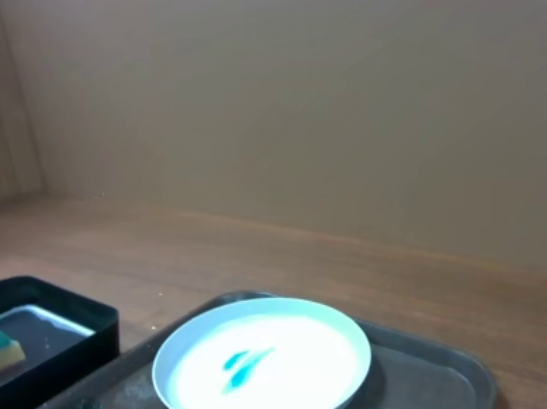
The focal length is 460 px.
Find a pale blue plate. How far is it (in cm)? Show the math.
Location: (262, 368)
Opposite edges: (165, 404), (358, 325)
Size in pixels = sqrt((358 - 165)^2 + (404 - 325)^2) = 209 px
True size ≈ 18.5 cm
Distance from the camera = focal length * true size / size in pixels = 460 * 18.5 / 209 = 40.7 cm
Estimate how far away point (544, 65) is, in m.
0.502
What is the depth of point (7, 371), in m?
0.405
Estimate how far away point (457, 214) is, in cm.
61.0
